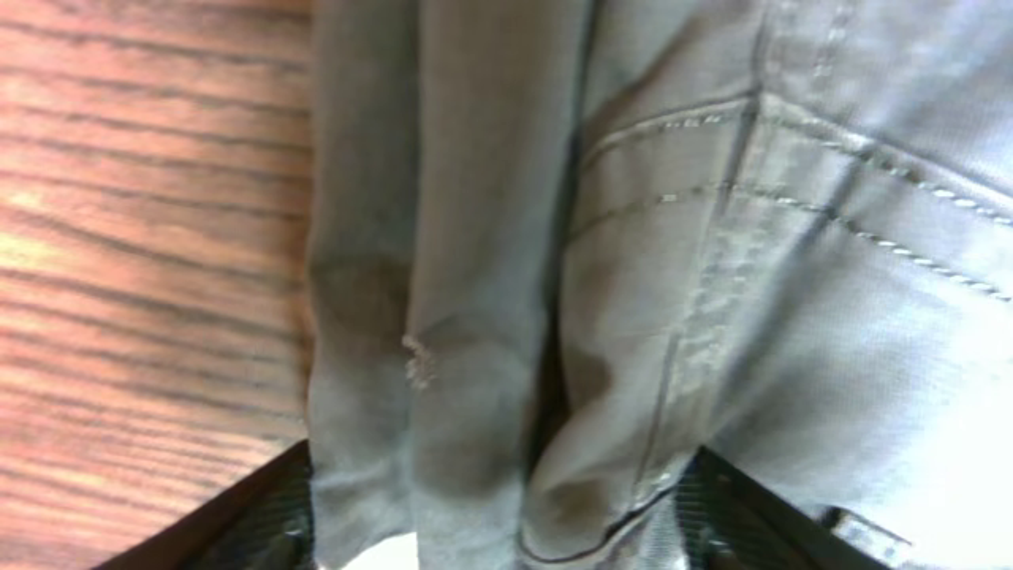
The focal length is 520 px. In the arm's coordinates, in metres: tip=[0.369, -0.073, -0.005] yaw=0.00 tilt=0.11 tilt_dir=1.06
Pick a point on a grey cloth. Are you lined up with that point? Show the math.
Grey cloth: pixel (662, 192)
Spot straight below the gripper: (503, 468)
Offset right in the picture ≈ 0.024 m
Offset up in the picture ≈ 0.051 m
Picture right, in the arm's axes = (cos(yaw), sin(yaw)) = (cos(0.00), sin(0.00)) = (1.000, 0.000)
Picture up, in the arm's axes = (-sin(yaw), cos(yaw)) = (0.000, 1.000)
Move = offset right · picture right + offset up · picture up = 0.024 · (1.000, 0.000) + 0.051 · (0.000, 1.000) = (0.024, 0.051) m
New position = tip + move = (0.369, -0.073) + (0.024, 0.051) = (0.393, -0.022) m
Distance to move = √(0.024² + 0.051²) = 0.056 m
Lined up (within 0.02 m)? 0.056 ≥ 0.02, so no
